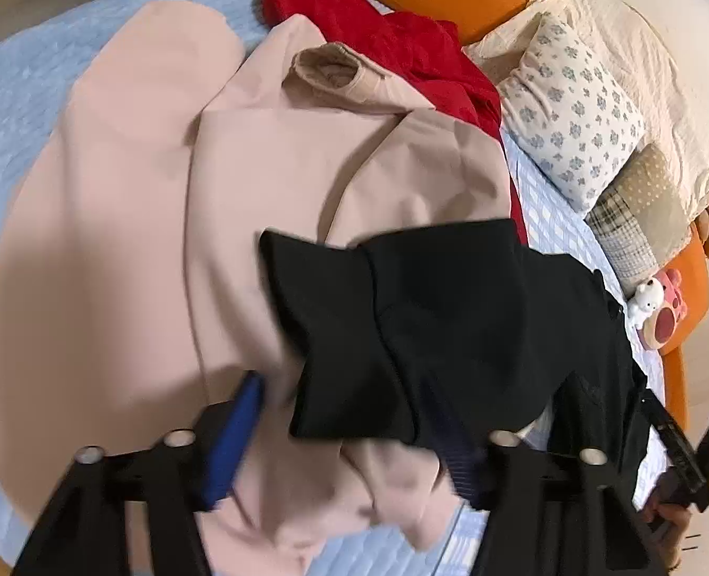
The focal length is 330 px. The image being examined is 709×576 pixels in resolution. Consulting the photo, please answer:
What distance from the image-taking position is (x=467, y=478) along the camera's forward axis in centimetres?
7.2

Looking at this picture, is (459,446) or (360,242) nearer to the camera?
(459,446)

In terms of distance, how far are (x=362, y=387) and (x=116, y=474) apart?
0.288 ft

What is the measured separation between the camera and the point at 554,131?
557 millimetres

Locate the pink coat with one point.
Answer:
(177,195)

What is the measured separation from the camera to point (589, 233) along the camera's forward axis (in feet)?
2.334

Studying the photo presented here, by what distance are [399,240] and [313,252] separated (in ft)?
0.151

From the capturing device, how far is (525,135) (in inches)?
23.06

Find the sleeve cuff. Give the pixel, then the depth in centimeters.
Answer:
[336, 327], 12.5 centimeters

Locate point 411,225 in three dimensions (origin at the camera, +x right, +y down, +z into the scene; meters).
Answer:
(0.031, -0.033, 0.171)

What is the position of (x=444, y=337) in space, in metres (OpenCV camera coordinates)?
(0.044, 0.024, 0.153)

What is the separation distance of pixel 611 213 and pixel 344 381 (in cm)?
95.7

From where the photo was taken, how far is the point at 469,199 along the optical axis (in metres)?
0.172

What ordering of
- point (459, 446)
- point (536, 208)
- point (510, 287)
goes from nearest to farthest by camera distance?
1. point (459, 446)
2. point (510, 287)
3. point (536, 208)

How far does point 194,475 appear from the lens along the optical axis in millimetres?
62

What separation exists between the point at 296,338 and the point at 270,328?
1.1 centimetres

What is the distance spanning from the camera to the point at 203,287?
0.387 feet

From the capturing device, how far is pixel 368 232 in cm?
16.7

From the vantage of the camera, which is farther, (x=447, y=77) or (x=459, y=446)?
(x=447, y=77)
